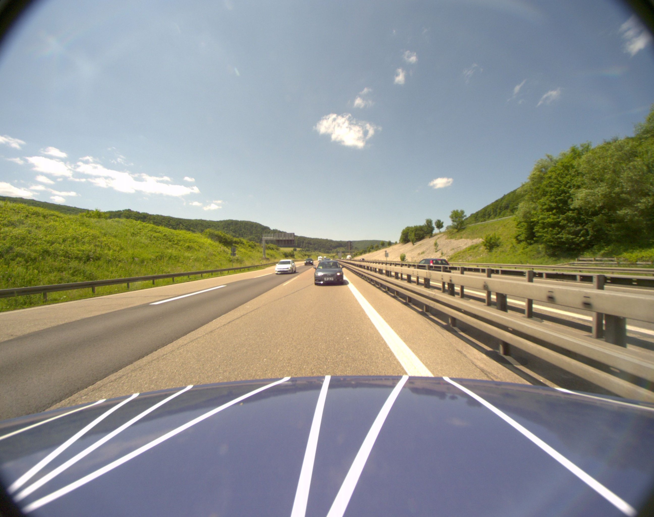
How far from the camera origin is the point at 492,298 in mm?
3185

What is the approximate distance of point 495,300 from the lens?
124 inches

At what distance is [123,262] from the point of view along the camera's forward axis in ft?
58.9

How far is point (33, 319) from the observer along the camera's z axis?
752 cm

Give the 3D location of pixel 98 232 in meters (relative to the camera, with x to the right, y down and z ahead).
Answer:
(-20.94, -2.60, 20.88)

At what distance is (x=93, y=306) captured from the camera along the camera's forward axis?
9439 mm

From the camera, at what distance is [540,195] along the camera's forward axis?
25.9 m

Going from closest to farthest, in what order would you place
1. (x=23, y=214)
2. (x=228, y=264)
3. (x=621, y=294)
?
(x=621, y=294) → (x=23, y=214) → (x=228, y=264)

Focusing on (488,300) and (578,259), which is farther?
(578,259)

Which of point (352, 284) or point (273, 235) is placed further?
point (273, 235)

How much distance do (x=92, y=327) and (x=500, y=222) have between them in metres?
58.5

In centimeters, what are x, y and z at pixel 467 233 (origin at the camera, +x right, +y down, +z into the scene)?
(3365, -657, 5563)

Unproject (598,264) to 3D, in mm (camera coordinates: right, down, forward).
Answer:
(22383, 260, 19038)

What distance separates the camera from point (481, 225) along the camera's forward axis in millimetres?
55157

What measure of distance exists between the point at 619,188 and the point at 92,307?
33906 millimetres

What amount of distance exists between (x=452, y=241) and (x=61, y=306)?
64.0 meters

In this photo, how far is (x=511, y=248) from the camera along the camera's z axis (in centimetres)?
3257

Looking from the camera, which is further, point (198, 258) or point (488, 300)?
point (198, 258)

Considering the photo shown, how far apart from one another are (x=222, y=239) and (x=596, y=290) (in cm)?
5489

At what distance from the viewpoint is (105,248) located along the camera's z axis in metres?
18.7

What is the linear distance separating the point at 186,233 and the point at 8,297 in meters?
35.6

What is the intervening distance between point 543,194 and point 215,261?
4171cm

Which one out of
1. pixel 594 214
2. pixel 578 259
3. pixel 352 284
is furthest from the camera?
pixel 594 214
